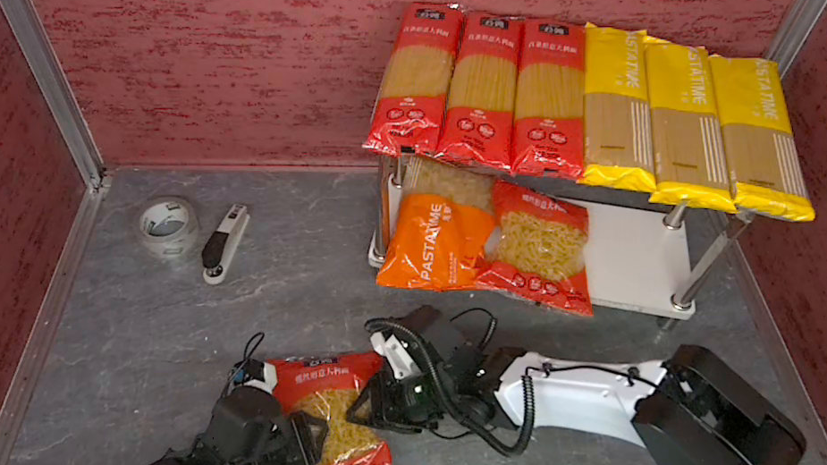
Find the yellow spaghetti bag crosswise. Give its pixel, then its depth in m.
(620, 120), 0.780 m
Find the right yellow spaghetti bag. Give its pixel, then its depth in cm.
(763, 162), 73.6 cm
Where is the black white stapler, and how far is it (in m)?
(220, 246), 1.056 m
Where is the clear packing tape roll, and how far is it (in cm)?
(168, 224), 114.2 cm
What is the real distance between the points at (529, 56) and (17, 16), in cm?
76.9
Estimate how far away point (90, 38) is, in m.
1.050
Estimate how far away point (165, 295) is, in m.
1.059
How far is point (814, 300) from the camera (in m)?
0.990
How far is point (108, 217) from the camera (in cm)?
116.6
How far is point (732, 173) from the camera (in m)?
0.729
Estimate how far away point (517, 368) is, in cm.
66.3
